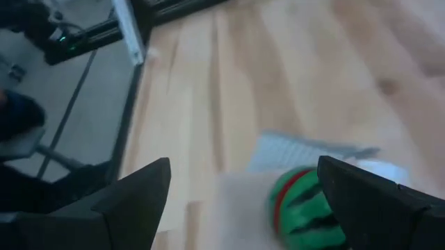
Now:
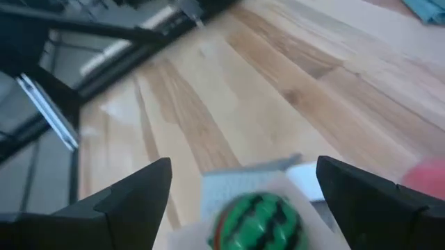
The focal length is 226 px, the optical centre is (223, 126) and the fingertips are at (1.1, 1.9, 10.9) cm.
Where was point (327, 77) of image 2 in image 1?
[442, 78]
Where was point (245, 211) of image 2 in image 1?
[314, 186]
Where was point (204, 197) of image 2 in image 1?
[258, 154]
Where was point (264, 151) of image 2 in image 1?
[336, 130]
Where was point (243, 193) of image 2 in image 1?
[307, 165]
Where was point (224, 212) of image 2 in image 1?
[292, 179]
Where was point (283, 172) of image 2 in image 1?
[355, 160]
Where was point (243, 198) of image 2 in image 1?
[313, 172]
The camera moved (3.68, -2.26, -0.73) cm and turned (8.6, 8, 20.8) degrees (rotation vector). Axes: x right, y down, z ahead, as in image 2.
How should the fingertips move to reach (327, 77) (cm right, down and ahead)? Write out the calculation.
Match in image 1: (442, 78)
Lens distortion: small
Corrected for the turn = (442, 78) rotated by (-8.6, -8, -20.8) degrees = (361, 57)
Disparity in x = 361 − 327 = 34 px
Pixels from centre = 361 − 223 = 138 px
Depth = (focal length × move right − pixels from centre × move ahead) ÷ disparity = (226 × 3.68 − 138 × (-0.73)) ÷ 34 = (831.68 − (-100.74)) ÷ 34 = 932.42 ÷ 34 = 27.4 cm
Right of the camera ≈ 12.6 cm
Down from the camera ≈ -6.1 cm
Offset = (right, down, depth) − fingertips = (12.6, -6.1, 27.4) − (1.1, 1.9, 10.9) = (11.5, -8.0, 16.5) cm
Would the fingertips close on that exact spot? no
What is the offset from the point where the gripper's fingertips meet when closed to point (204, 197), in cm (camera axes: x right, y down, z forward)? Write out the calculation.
Match in image 1: (258, 154)
Lens distortion: small
Corrected for the turn = (258, 154) rotated by (-8.6, -8, -20.8) degrees = (241, 179)
Disparity in x = 241 − 204 = 37 px
Pixels from centre = 241 − 223 = 18 px
Depth = (focal length × move right − pixels from centre × move ahead) ÷ disparity = (226 × 3.68 − 18 × (-0.73)) ÷ 37 = (831.68 − (-13.14)) ÷ 37 = 844.82 ÷ 37 = 22.8 cm
Right of the camera = (x − centre x) × depth ÷ focal length = (204 − 223) × 22.8 ÷ 226 = -1.9 cm
Down from the camera = (y − centre y) × depth ÷ focal length = (197 − 126) × 22.8 ÷ 226 = 7.2 cm
Offset = (right, down, depth) − fingertips = (-1.9, 7.2, 22.8) − (1.1, 1.9, 10.9) = (-3.0, 5.3, 11.9) cm
Would the fingertips close on that exact spot? no
